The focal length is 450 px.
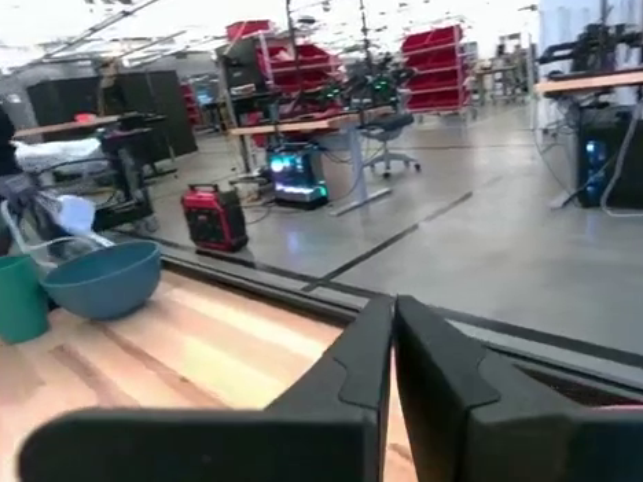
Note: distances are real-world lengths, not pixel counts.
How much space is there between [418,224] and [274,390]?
2698 millimetres

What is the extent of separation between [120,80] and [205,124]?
920mm

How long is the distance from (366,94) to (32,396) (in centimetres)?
345.0

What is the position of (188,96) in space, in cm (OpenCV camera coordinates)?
(-144.1, -158.0, 500.0)

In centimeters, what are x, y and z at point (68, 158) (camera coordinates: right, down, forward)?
(-180.2, -58.9, 331.3)

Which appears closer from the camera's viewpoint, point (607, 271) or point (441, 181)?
point (607, 271)

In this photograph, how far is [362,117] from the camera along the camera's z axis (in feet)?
11.436

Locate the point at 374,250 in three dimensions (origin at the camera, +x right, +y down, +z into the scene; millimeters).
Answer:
(325, 58, 2711)

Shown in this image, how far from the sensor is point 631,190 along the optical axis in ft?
8.181

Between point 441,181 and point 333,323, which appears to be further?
point 441,181

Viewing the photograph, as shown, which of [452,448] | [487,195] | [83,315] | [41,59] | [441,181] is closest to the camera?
[452,448]

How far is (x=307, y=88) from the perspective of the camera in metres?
3.724

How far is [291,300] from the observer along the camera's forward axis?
1.765 feet

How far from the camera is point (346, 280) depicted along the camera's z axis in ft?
7.789

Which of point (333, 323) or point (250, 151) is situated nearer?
point (333, 323)

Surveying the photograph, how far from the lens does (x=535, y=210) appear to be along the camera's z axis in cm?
284.4

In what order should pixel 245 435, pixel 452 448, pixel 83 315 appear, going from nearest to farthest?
pixel 245 435, pixel 452 448, pixel 83 315

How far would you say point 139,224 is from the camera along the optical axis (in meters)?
3.907

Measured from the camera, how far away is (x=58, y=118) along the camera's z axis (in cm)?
445.9

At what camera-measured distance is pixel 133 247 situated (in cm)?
69.2

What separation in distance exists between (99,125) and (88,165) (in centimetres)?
78.7

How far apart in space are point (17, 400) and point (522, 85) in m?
5.457

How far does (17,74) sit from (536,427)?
5671 mm
